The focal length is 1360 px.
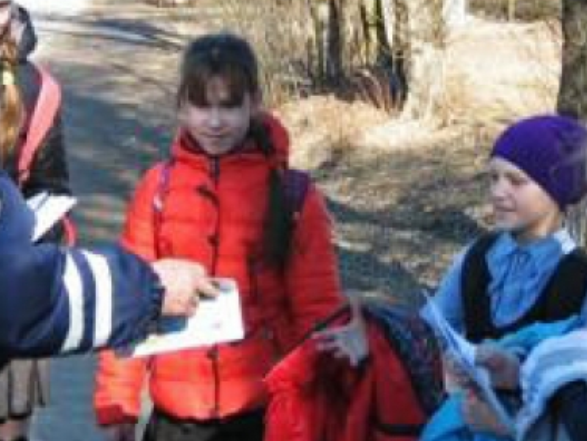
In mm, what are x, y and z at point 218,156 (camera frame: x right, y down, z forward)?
(-193, -167, 3524)

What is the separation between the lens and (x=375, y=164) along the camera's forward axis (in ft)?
48.6

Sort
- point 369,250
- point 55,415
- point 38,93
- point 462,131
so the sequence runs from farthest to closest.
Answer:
1. point 462,131
2. point 369,250
3. point 55,415
4. point 38,93

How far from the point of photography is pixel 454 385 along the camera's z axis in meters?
2.93

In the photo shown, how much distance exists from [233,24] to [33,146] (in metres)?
15.3

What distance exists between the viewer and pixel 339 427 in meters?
3.32

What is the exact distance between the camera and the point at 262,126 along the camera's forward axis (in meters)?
3.58

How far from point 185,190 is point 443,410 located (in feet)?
2.92

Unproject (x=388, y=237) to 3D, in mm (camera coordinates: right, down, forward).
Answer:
(752, 136, 10849)

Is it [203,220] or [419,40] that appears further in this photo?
[419,40]

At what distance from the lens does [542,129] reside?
332 cm

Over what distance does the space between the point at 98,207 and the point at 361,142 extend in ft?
14.0

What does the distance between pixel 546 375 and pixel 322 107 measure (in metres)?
14.9

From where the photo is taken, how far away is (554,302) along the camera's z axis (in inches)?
124

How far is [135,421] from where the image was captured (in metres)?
3.75

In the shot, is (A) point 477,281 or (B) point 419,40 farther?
(B) point 419,40

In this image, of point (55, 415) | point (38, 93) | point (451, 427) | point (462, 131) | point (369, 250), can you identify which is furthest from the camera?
point (462, 131)

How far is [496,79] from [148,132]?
229 inches

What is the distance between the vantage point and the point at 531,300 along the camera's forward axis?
125 inches

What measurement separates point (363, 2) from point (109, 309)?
15771mm

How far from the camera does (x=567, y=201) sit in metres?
3.26

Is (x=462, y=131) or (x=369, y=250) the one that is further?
(x=462, y=131)

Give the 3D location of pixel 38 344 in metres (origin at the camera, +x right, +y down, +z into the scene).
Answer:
(-0.44, 0.21, 2.33)
